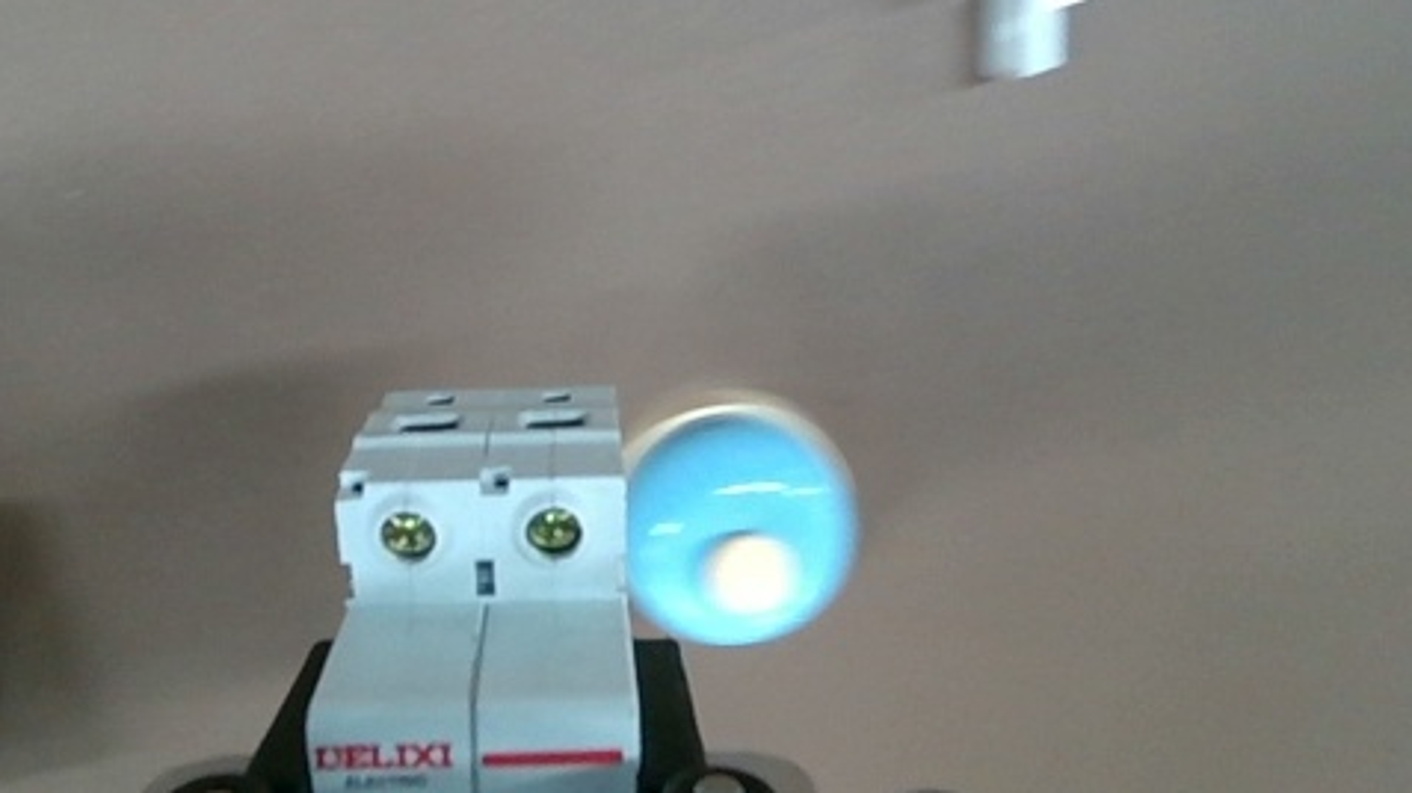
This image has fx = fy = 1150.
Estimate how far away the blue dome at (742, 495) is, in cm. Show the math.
Real span ≈ 6.1 cm
Opposite edges: (740, 394), (746, 643)
Span in the image = √((746 - 740)² + (643 - 394)²) = 249 px
Distance from the camera = focal length × real span / span in the image = 1150 × 6.1 / 249 = 28.2 cm
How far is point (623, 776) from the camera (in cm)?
12.3
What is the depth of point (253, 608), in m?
0.306
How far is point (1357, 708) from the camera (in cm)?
33.3
